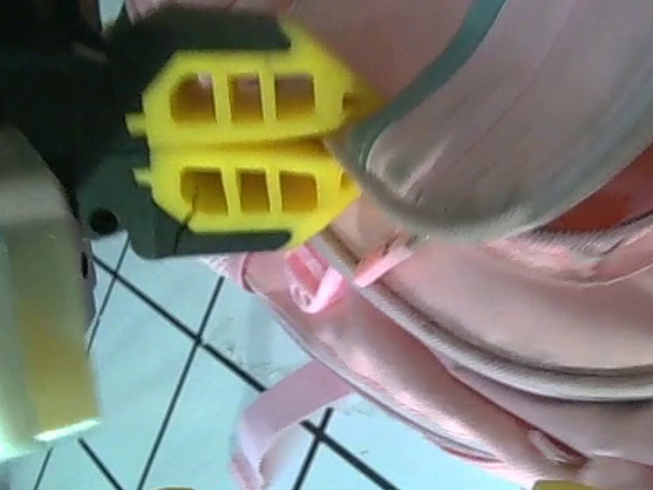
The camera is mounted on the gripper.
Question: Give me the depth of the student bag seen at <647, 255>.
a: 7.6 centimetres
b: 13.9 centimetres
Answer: b

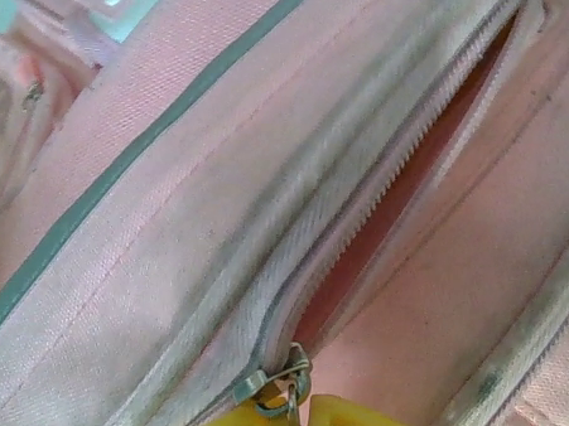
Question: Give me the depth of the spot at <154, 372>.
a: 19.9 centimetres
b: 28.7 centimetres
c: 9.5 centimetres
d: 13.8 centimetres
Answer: c

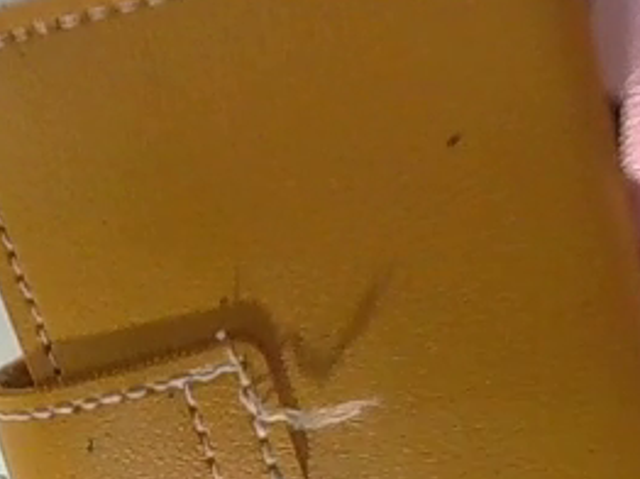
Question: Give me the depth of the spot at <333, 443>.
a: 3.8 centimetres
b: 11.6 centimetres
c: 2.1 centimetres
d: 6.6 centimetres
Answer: b

